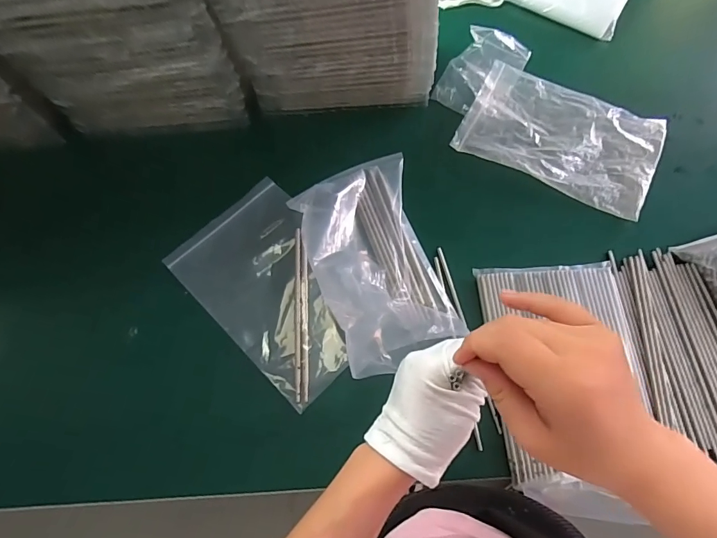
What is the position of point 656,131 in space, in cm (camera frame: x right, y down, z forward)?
(46.3, -21.2, 61.4)

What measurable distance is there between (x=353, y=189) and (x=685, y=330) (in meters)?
0.472

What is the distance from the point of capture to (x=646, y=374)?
1.612 ft

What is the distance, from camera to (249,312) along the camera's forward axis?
1.835ft

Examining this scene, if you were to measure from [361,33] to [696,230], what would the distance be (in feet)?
1.736

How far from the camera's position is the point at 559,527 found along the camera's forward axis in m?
0.384

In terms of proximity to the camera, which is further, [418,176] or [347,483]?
[418,176]

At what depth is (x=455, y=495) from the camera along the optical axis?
40.4cm

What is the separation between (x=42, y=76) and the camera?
553mm

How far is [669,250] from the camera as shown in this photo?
0.545 m

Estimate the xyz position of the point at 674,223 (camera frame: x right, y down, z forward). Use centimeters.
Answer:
(44.6, -6.4, 55.7)

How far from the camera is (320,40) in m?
0.544

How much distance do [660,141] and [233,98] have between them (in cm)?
65.3

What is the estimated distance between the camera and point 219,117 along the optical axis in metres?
0.658

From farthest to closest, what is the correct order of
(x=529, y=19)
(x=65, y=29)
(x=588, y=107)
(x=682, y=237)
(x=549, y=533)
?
(x=529, y=19) > (x=588, y=107) > (x=682, y=237) > (x=65, y=29) > (x=549, y=533)

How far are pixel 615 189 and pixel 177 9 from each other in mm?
629

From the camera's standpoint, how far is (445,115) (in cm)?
66.1

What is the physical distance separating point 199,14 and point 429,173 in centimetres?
35.5

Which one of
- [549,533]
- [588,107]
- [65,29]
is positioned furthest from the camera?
[588,107]

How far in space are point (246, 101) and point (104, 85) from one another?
0.608ft

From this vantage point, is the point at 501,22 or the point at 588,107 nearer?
the point at 588,107

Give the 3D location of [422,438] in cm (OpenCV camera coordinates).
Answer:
(4.4, 11.4, 27.4)

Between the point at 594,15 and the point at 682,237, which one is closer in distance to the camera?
the point at 682,237
